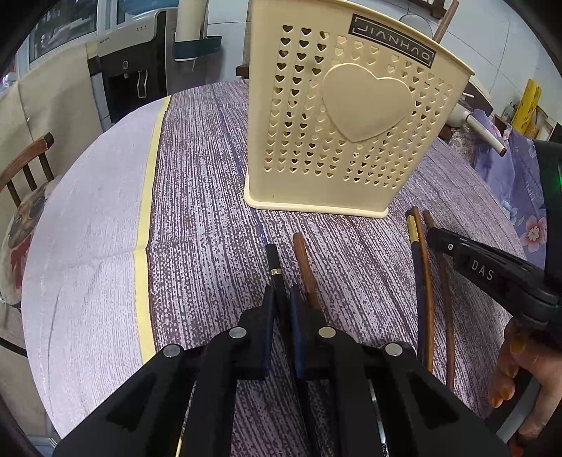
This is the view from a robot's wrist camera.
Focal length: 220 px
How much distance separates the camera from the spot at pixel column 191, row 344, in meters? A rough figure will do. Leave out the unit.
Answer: 0.10
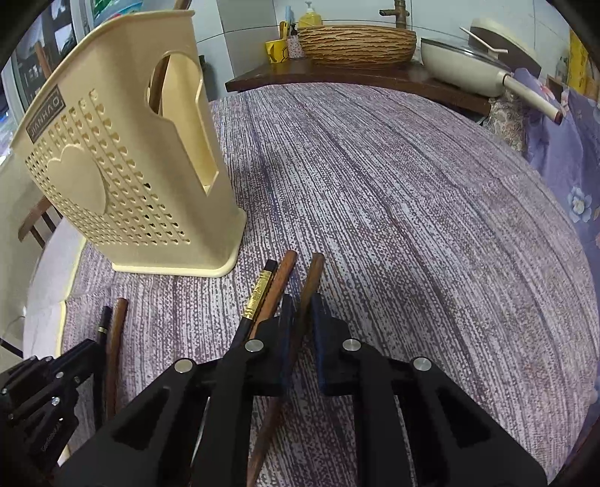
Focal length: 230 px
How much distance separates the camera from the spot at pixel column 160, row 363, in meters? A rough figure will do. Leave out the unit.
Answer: 0.11
